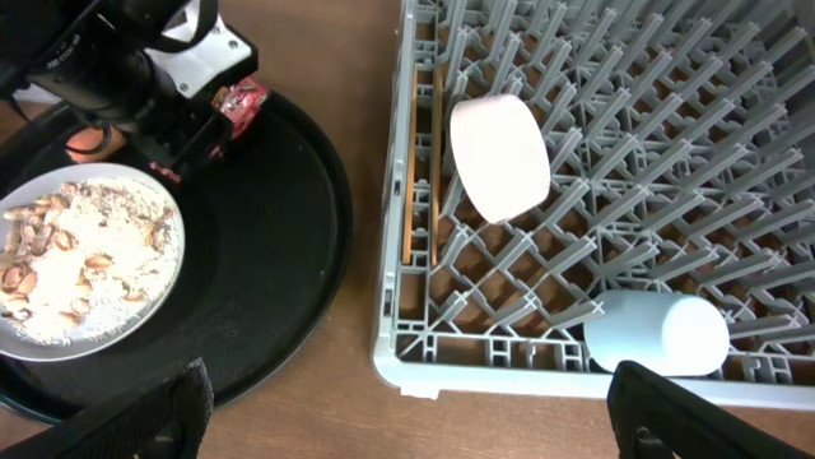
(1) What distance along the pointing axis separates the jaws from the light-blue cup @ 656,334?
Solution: 17.2 centimeters
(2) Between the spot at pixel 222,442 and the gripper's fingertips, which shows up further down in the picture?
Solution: the spot at pixel 222,442
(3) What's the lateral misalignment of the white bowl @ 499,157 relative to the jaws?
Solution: 7.7 centimeters to the right
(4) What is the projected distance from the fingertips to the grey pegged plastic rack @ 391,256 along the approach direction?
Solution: 19.8 centimeters
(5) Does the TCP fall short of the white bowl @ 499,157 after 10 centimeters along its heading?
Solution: yes
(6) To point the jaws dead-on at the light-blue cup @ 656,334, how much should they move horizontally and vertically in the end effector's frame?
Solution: 18.5 centimeters to the right, 12.6 centimeters down
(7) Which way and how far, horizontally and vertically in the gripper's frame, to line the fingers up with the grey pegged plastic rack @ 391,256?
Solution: 1.0 centimeters to the left, 7.5 centimeters down
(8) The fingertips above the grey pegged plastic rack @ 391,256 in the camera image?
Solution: no
